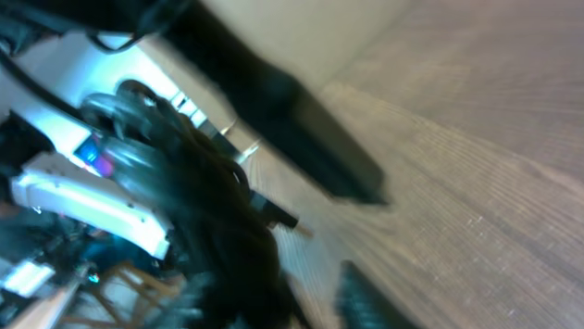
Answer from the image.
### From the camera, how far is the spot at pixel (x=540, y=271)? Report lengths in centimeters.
I'd estimate 25.3 cm.

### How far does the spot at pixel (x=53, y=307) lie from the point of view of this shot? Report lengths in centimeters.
133.5 cm from the camera.

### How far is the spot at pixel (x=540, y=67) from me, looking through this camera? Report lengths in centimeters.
The spot at pixel (x=540, y=67) sits about 41.4 cm away.

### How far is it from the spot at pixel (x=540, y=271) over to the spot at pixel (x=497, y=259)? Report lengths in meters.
Best guess: 0.033 m.

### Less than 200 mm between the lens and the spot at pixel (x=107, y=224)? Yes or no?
no

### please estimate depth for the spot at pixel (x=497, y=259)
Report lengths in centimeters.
About 28.1 cm.

